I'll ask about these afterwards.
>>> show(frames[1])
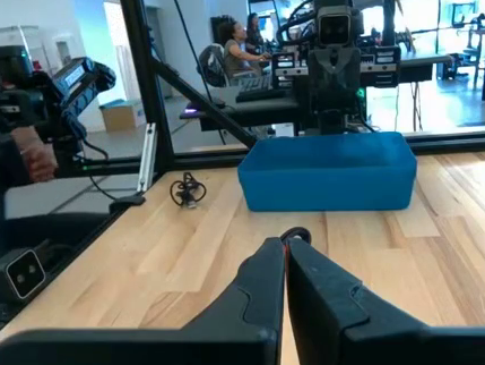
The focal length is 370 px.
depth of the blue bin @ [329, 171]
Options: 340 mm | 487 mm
487 mm
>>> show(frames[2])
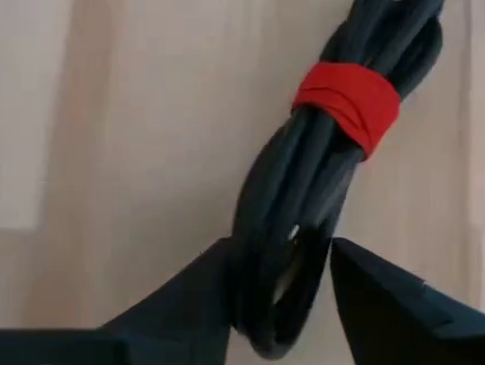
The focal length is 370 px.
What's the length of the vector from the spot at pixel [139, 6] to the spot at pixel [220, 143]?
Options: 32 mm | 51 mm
51 mm
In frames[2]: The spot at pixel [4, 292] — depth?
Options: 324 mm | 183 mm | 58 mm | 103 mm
103 mm
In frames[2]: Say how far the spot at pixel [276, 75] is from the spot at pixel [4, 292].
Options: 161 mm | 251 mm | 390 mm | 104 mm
104 mm
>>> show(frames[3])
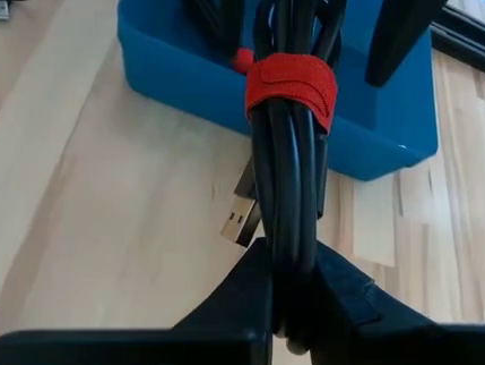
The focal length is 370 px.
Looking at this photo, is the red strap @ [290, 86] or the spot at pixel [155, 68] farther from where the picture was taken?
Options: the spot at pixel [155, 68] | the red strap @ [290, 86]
the spot at pixel [155, 68]
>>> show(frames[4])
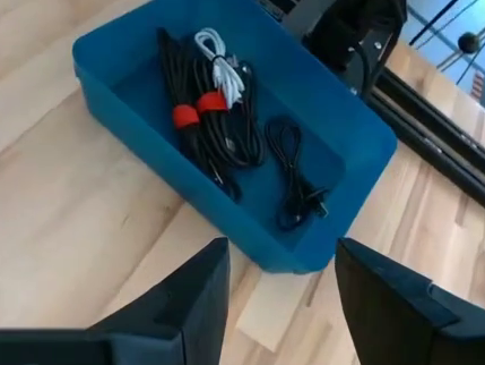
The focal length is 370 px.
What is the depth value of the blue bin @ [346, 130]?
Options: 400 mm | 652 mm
400 mm
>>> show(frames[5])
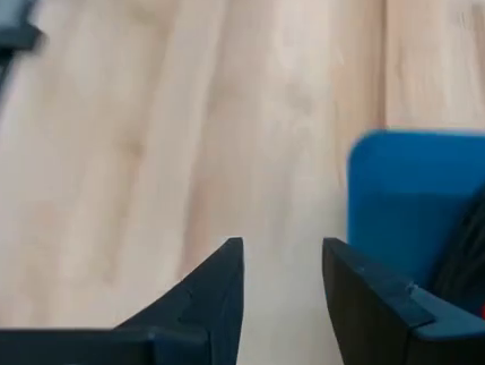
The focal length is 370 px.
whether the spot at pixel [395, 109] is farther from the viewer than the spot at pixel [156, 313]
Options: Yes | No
Yes
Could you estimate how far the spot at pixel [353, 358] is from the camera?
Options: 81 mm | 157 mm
81 mm
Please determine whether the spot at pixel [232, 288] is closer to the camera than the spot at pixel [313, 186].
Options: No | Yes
Yes
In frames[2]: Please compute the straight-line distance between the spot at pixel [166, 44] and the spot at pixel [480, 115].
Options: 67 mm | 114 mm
114 mm
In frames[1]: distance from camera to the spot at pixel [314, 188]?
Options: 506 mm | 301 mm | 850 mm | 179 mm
506 mm
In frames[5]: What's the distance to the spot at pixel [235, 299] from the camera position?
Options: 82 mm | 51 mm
82 mm
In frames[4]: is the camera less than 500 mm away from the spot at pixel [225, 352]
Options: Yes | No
Yes
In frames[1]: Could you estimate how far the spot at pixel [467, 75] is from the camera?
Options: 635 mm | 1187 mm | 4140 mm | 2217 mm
4140 mm
